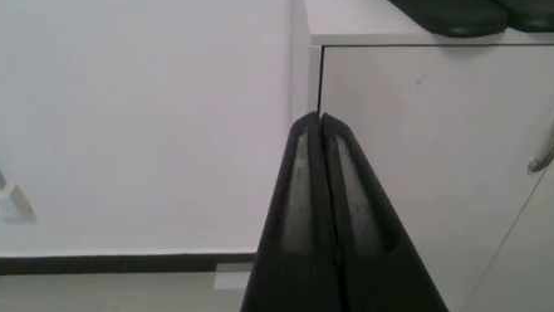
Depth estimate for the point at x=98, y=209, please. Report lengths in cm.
73.9 centimetres
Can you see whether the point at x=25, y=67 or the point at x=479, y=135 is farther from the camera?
the point at x=25, y=67
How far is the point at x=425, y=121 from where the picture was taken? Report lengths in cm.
31.5 centimetres
